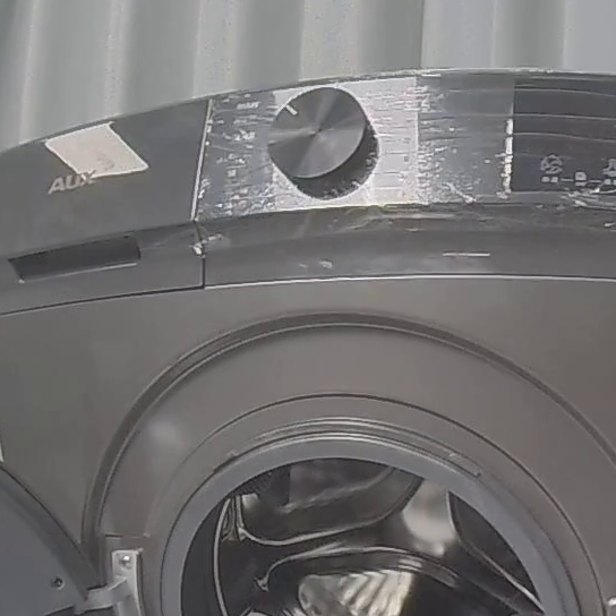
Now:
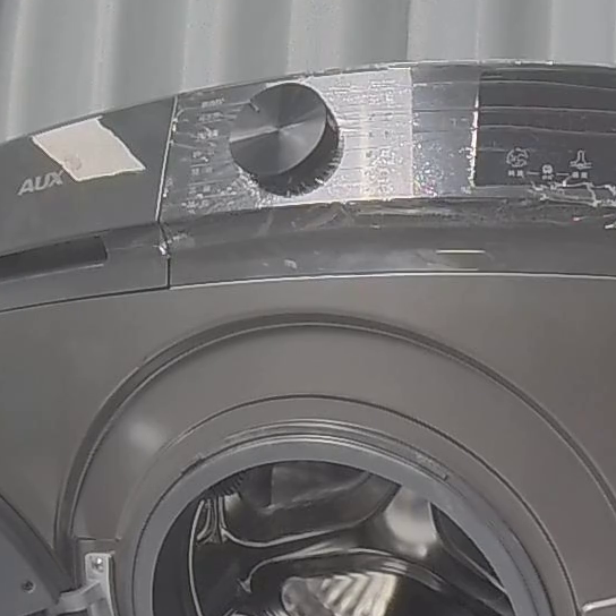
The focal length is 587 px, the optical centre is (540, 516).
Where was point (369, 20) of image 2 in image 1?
[384, 28]
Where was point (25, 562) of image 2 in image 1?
[54, 558]
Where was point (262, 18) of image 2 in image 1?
[275, 25]
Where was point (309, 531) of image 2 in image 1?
[325, 530]
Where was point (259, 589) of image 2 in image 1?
[277, 587]
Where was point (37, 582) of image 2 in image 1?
[66, 579]
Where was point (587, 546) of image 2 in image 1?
[613, 542]
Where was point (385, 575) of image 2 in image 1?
[401, 573]
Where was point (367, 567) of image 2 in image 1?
[383, 566]
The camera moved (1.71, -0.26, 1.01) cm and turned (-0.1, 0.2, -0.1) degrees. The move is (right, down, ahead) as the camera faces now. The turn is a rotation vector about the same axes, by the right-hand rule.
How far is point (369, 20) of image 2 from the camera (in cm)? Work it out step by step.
Match in image 1: (384, 28)
Lens distortion: too large to triangulate
Depth ≈ 68.1 cm
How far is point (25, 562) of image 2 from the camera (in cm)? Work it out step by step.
Match in image 1: (54, 558)
Lens distortion: too large to triangulate
Depth ≈ 32.2 cm
